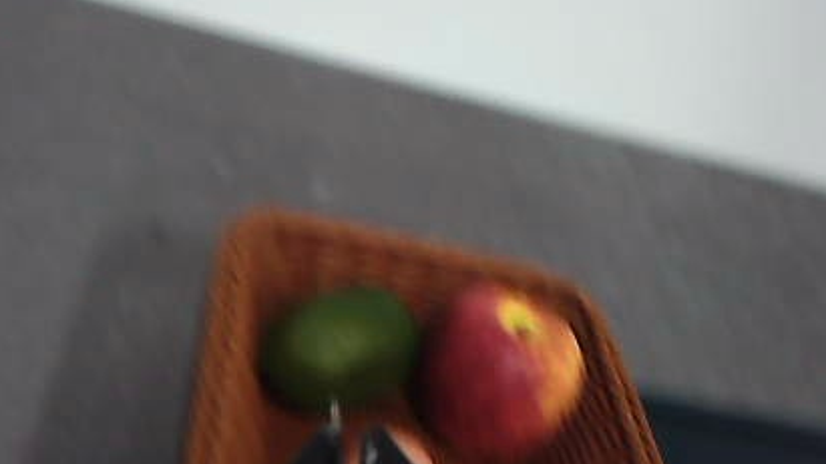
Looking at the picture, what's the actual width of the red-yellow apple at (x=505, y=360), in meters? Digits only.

0.068

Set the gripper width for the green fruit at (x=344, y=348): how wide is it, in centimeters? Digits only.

5.1

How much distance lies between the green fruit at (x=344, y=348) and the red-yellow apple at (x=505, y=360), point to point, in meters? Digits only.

0.069

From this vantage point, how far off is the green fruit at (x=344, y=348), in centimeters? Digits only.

39.2

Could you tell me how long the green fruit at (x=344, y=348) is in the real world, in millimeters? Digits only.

71

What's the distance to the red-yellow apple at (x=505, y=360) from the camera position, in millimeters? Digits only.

391

